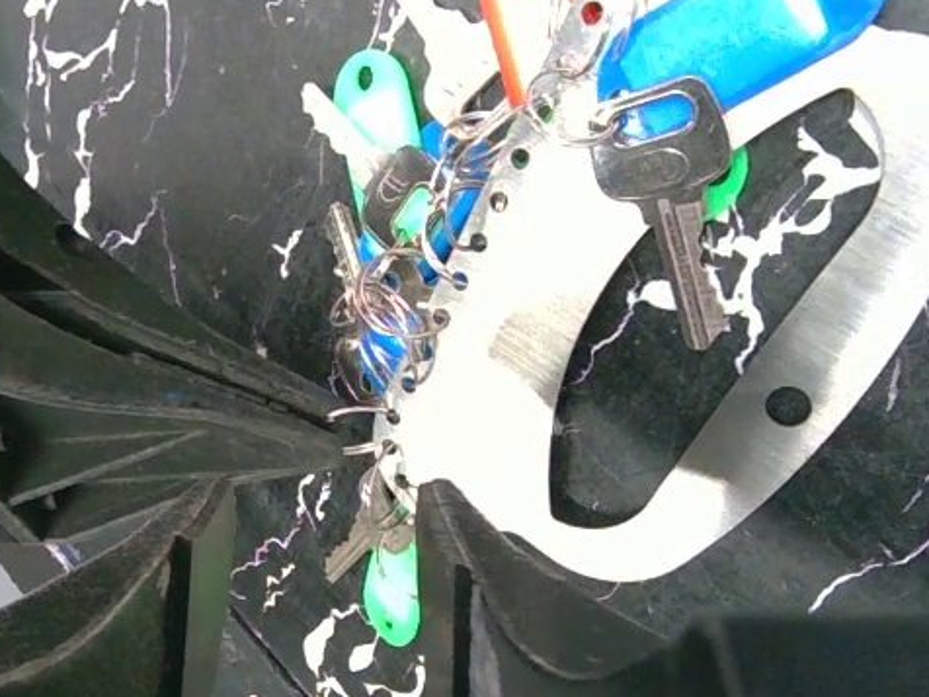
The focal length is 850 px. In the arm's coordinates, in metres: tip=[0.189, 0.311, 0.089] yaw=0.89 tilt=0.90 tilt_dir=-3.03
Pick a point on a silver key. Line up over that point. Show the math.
Silver key: pixel (365, 157)
Spot straight below the gripper: (510, 411)
Error right in the image ≈ -0.045 m
Error up in the image ≈ 0.056 m
Image right, in the arm's axes = (cos(yaw), sin(yaw)) = (cos(0.89), sin(0.89)) = (0.629, 0.777)
Image up, in the arm's axes = (-sin(yaw), cos(yaw)) = (-0.777, 0.629)
Move = error right × image right + error up × image up = -0.045 × (0.629, 0.777) + 0.056 × (-0.777, 0.629) = (-0.072, 0.000) m
Goal = tip + move = (0.189, 0.311) + (-0.072, 0.000) = (0.117, 0.311) m
Length of the move = √((-0.072)² + 0.000²) = 0.072 m
Lined up before moving (within 0.02 m)? 0.072 ≥ 0.02, so no
